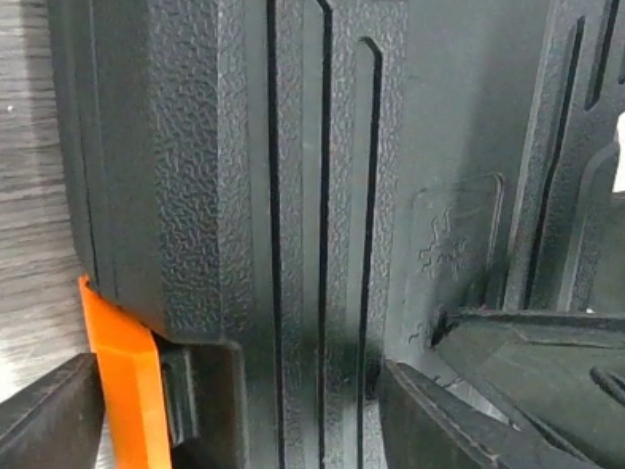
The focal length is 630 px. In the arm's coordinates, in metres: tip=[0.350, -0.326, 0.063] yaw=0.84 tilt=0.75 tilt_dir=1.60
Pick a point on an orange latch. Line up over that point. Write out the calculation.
Orange latch: pixel (124, 344)
Going straight down, the gripper lands at: (240, 369)
Offset right in the image ≈ -0.032 m
Offset up in the image ≈ 0.019 m
Image right, in the arm's axes = (cos(yaw), sin(yaw)) = (cos(0.84), sin(0.84)) = (0.667, 0.745)
Image up, in the arm's axes = (-sin(yaw), cos(yaw)) = (-0.745, 0.667)
Move = offset right · image right + offset up · image up = -0.032 · (0.667, 0.745) + 0.019 · (-0.745, 0.667) = (-0.035, -0.011) m
New position = tip + move = (0.350, -0.326) + (-0.035, -0.011) = (0.315, -0.337) m
Length of the move = √((-0.035)² + (-0.011)²) = 0.037 m
Lined up already (within 0.02 m)? 0.037 ≥ 0.02, so no
